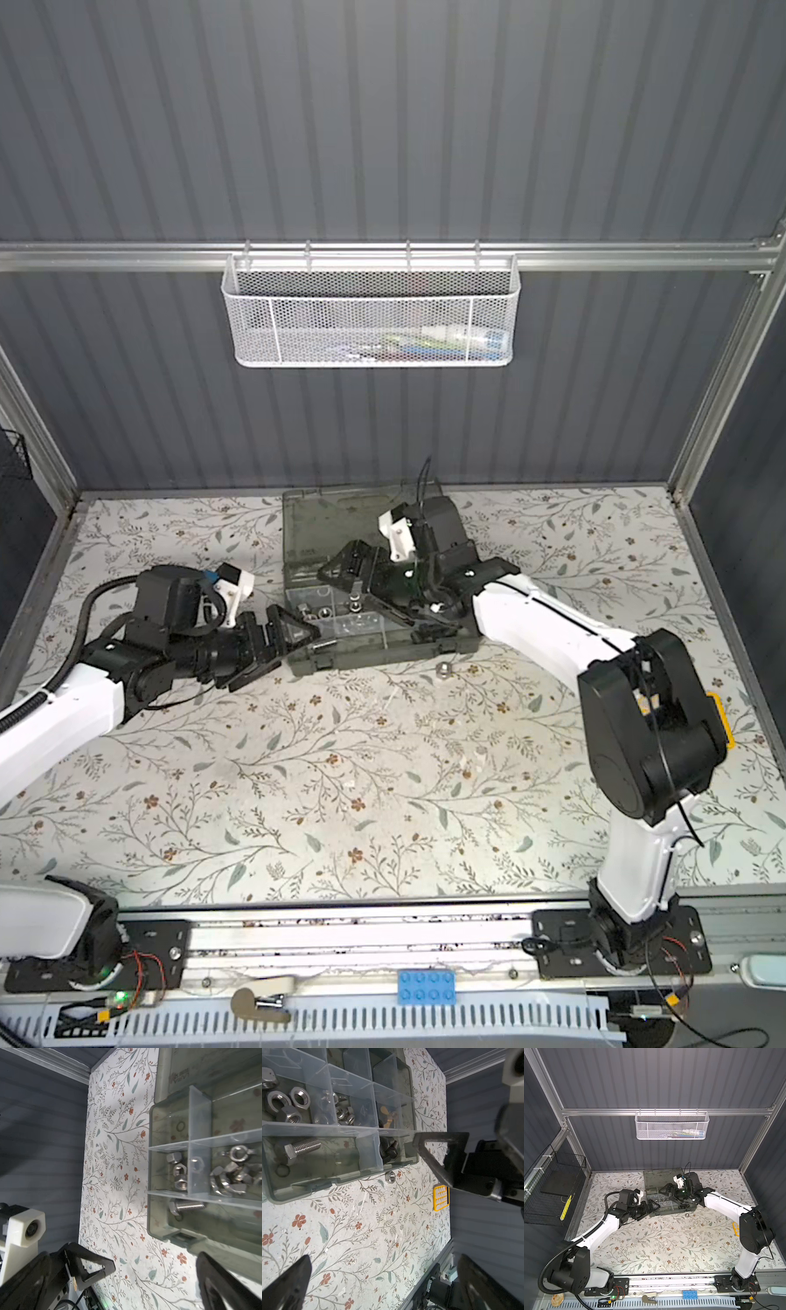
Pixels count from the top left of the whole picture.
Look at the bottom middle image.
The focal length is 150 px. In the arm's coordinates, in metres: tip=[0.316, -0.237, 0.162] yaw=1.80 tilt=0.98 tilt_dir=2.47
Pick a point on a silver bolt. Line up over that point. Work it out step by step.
Silver bolt: pixel (302, 1148)
Spot straight below the gripper: (294, 1228)
Error right in the image ≈ -0.003 m
Error up in the image ≈ 0.093 m
Image right, in the arm's axes = (cos(yaw), sin(yaw)) = (cos(1.80), sin(1.80)) = (-0.227, 0.974)
Image up, in the arm's axes = (-sin(yaw), cos(yaw)) = (-0.974, -0.227)
Move = error right × image right + error up × image up = -0.003 × (-0.227, 0.974) + 0.093 × (-0.974, -0.227) = (-0.090, -0.024) m
Goal = tip + move = (0.316, -0.237) + (-0.090, -0.024) = (0.226, -0.261) m
Distance to move = √((-0.090)² + (-0.024)²) = 0.093 m
Lined up before moving (within 0.02 m)? 0.093 ≥ 0.02, so no
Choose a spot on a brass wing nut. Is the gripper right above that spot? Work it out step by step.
Brass wing nut: pixel (384, 1109)
Spot straight below the gripper: (294, 1228)
Error right in the image ≈ 0.155 m
Error up in the image ≈ 0.204 m
Image right, in the arm's axes = (cos(yaw), sin(yaw)) = (cos(1.80), sin(1.80)) = (-0.227, 0.974)
Image up, in the arm's axes = (-sin(yaw), cos(yaw)) = (-0.974, -0.227)
Move = error right × image right + error up × image up = 0.155 × (-0.227, 0.974) + 0.204 × (-0.974, -0.227) = (-0.234, 0.105) m
Goal = tip + move = (0.316, -0.237) + (-0.234, 0.105) = (0.082, -0.132) m
Distance to move = √((-0.234)² + 0.105²) = 0.256 m
Lined up (within 0.02 m)? 0.256 ≥ 0.02, so no
